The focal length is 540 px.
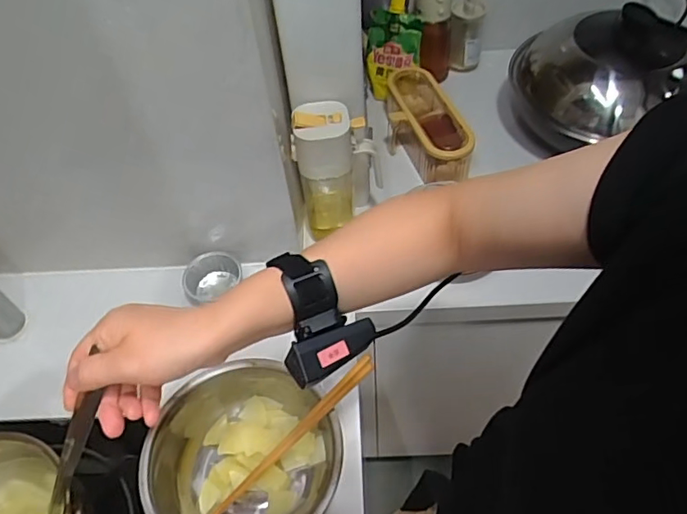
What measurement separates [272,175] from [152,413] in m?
0.338

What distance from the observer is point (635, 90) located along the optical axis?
754 millimetres

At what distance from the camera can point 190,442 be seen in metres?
0.619

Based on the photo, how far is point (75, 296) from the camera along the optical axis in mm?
760

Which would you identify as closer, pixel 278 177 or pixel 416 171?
pixel 278 177

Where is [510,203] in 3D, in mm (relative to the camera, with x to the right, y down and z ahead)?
(115, -37, 370)

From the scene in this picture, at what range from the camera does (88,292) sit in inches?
30.01

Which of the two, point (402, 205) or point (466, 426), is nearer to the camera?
point (402, 205)

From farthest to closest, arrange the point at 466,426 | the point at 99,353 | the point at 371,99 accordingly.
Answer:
the point at 466,426 > the point at 371,99 > the point at 99,353

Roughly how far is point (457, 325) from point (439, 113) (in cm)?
34.0

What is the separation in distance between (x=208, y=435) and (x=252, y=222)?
0.889 ft

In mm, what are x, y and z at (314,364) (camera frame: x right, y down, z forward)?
(-21, 79, 391)

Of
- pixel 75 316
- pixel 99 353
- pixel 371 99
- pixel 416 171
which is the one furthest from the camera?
pixel 371 99

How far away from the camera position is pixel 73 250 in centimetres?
73.9

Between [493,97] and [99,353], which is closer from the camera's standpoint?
[99,353]

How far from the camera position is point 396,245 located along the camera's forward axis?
0.405 metres

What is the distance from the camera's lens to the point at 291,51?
62.4 cm

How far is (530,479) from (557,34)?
0.743 metres

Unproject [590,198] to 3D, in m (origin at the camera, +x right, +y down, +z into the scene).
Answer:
(0.144, -0.034, 0.314)

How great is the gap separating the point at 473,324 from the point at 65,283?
0.582 m

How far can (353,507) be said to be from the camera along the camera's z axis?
1.964ft

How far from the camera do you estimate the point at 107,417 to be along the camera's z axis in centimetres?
39.3

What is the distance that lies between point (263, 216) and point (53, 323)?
33.4 cm
